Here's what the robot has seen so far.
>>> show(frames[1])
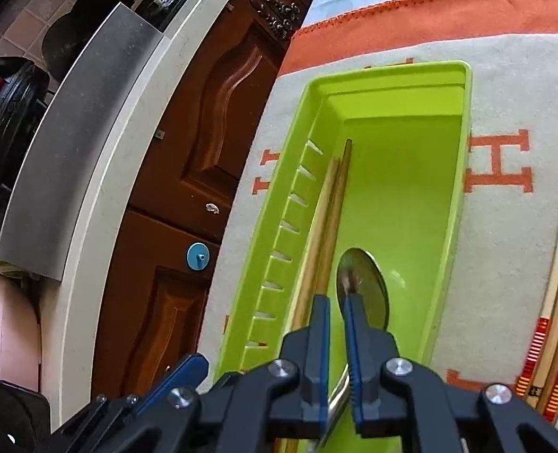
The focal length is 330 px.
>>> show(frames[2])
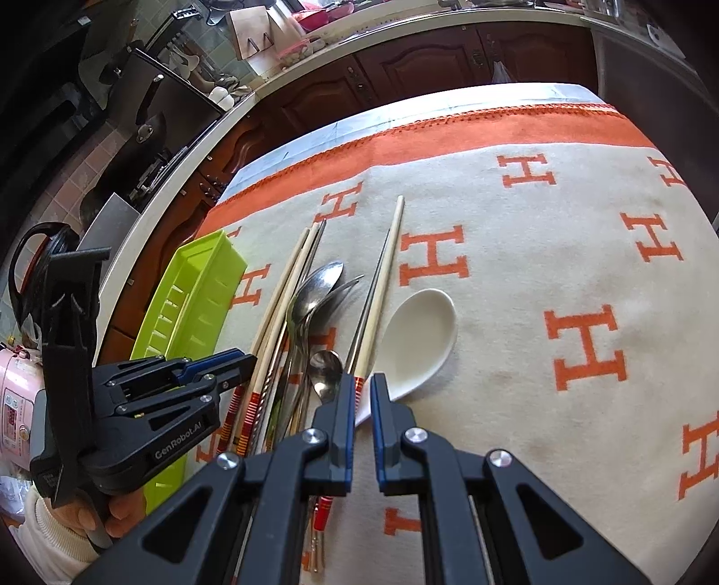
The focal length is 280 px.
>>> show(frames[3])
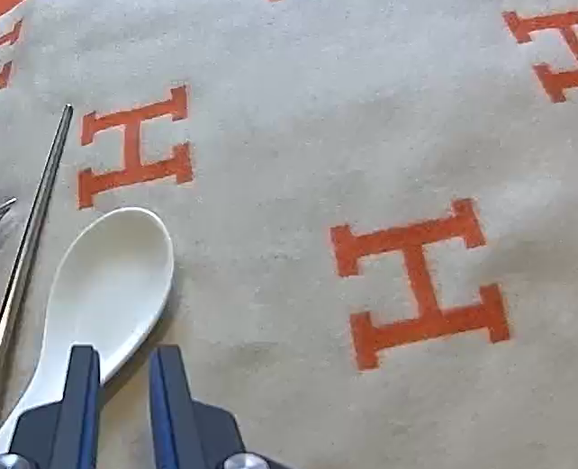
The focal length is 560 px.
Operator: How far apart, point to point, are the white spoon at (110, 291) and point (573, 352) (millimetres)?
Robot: about 143 millimeters
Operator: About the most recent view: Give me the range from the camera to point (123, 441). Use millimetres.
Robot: about 151 millimeters
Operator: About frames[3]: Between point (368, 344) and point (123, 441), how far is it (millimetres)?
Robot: about 77 millimeters
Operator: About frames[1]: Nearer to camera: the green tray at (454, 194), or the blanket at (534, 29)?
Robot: the green tray
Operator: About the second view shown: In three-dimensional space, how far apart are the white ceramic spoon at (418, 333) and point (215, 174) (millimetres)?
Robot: about 685 millimeters
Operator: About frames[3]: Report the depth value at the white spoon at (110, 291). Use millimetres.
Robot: about 167 millimeters
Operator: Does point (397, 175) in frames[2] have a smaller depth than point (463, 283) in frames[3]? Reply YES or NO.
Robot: NO
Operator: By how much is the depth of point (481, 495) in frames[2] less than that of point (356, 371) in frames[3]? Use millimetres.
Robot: 88 millimeters
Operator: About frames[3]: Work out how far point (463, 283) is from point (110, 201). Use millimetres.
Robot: about 123 millimeters
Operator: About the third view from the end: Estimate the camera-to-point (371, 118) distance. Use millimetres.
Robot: about 228 millimeters
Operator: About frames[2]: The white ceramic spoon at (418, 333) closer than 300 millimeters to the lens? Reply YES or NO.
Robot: YES
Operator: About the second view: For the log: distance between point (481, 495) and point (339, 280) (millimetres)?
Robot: about 166 millimeters
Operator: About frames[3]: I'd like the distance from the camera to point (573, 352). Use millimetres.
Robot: about 139 millimeters
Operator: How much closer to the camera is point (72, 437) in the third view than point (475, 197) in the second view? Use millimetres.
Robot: 95 millimeters
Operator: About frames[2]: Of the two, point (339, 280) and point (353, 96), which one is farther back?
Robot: point (353, 96)
